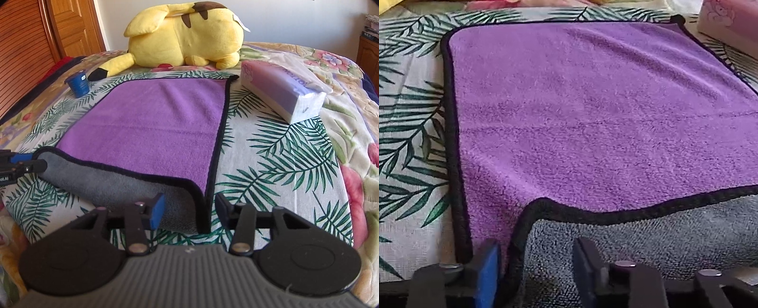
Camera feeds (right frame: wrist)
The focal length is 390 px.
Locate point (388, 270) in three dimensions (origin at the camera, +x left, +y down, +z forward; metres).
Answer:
(0.084, 0.055, 0.164)

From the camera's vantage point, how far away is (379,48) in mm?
336

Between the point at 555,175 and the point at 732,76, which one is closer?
the point at 555,175

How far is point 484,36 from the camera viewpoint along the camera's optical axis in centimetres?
36.7

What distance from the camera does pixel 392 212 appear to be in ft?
0.63

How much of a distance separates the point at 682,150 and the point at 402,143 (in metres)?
0.19

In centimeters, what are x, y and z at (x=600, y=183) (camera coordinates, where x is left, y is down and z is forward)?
(-1.9, 1.8, 23.0)

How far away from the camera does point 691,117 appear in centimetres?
29.5

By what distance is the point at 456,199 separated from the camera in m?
0.20

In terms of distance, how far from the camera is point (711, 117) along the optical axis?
0.30 meters

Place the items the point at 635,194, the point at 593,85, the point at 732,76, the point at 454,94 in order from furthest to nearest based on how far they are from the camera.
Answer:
the point at 732,76, the point at 593,85, the point at 454,94, the point at 635,194

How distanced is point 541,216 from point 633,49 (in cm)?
23.9

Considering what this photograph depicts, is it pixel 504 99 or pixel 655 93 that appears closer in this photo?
pixel 504 99

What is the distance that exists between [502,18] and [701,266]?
0.34m

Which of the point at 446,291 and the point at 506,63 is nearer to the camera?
the point at 446,291

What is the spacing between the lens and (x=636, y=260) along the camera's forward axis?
176 millimetres

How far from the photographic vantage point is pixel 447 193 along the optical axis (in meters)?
0.21

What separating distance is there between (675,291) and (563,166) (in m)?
0.15

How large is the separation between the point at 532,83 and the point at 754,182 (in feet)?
0.60

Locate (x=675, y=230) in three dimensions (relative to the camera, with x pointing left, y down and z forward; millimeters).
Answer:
(-57, 40, 197)

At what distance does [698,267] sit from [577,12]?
13.92 inches

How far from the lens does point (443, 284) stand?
8.6 centimetres

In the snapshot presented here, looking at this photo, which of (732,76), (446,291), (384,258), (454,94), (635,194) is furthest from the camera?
(732,76)
